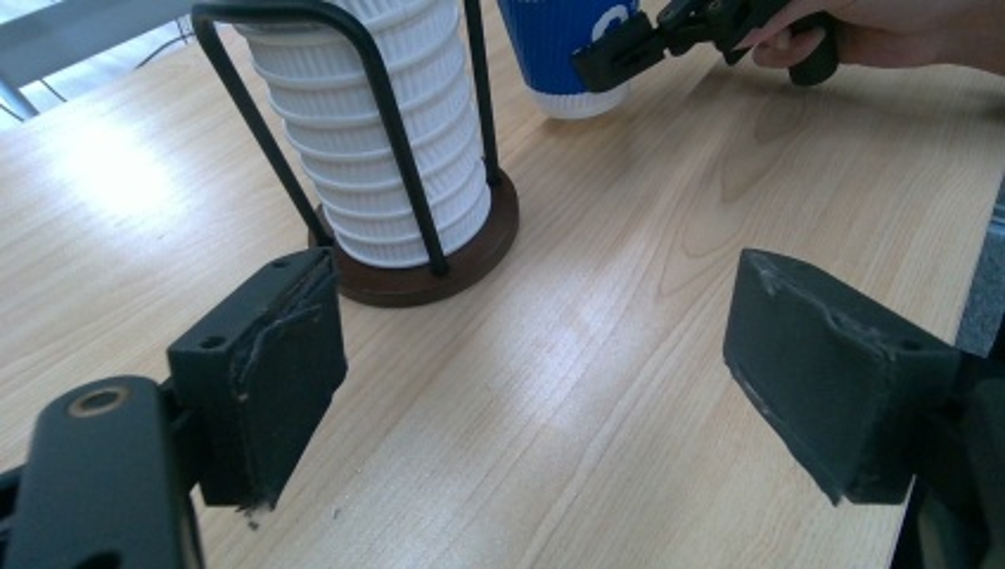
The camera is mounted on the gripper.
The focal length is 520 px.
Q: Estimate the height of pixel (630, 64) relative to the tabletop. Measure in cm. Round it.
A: Its height is 6 centimeters.
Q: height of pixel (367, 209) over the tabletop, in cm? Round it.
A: Its height is 5 centimeters.
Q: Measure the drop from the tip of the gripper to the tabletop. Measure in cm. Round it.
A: The tips are 10 centimeters up.
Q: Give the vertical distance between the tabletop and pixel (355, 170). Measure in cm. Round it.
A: Its height is 7 centimeters.
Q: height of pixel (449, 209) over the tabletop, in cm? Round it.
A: It's 4 centimeters up.
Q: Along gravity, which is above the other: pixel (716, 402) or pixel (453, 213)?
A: Pixel (453, 213) is higher.
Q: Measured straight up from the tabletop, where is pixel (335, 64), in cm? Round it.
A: Its height is 11 centimeters.
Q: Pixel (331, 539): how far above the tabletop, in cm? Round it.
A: It's 0 centimeters up.
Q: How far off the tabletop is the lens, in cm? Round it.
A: It's 18 centimeters up.
